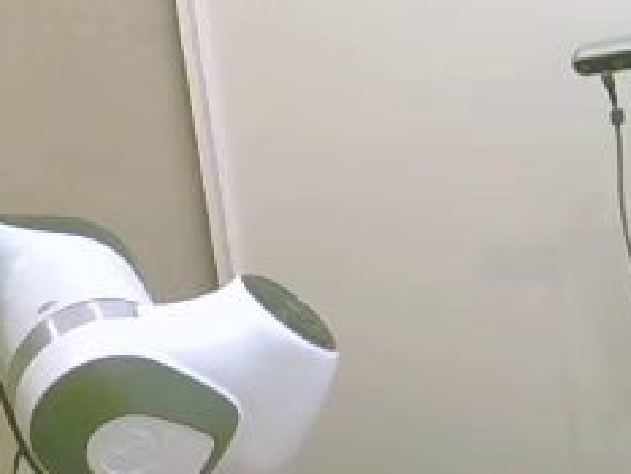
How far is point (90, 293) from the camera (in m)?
0.57
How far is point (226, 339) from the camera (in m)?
0.56
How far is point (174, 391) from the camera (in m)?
0.54
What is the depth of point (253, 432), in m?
0.59
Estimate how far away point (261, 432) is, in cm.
59.0
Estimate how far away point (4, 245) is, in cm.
59.5
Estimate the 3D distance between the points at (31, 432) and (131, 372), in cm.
6.1
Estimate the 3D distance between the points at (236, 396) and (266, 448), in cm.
4.2
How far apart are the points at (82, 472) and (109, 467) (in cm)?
1.4
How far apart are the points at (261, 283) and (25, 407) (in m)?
0.15
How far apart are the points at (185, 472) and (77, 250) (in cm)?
14.4
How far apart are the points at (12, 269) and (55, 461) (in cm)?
12.3
